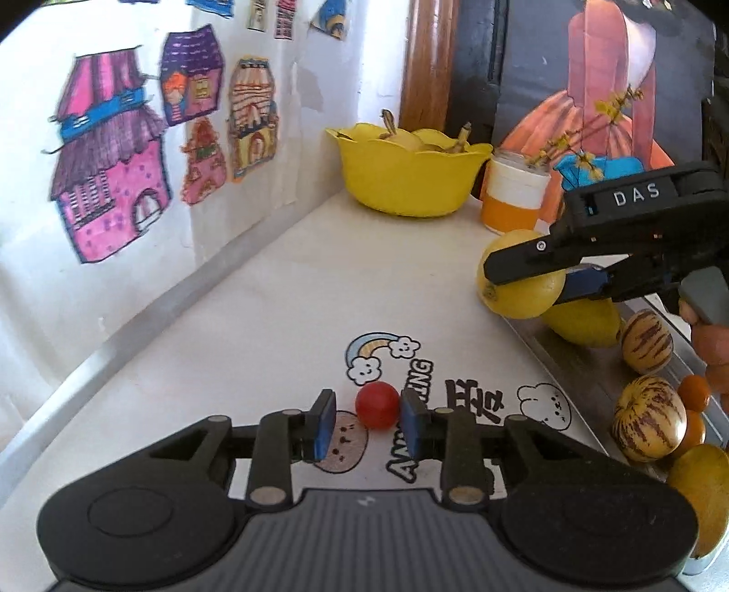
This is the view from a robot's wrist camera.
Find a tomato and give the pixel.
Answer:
(377, 404)
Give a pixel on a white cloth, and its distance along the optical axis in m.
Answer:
I can't answer that: there isn't a white cloth in the photo.
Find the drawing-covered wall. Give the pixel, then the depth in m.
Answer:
(113, 150), 0.119 meters
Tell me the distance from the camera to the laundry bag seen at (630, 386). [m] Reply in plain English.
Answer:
I can't spot any laundry bag.
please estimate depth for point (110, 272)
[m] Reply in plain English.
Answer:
I'd say 0.139 meters.
